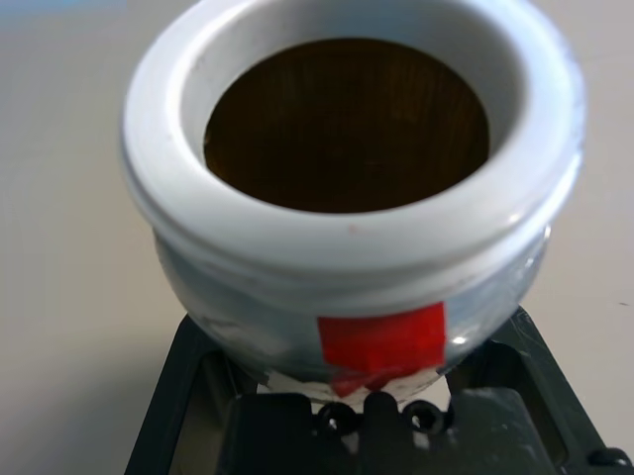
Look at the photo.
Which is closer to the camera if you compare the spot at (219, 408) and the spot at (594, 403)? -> spot at (219, 408)
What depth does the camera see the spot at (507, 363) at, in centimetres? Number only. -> 8.1
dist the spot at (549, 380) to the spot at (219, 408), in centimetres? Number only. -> 6.9
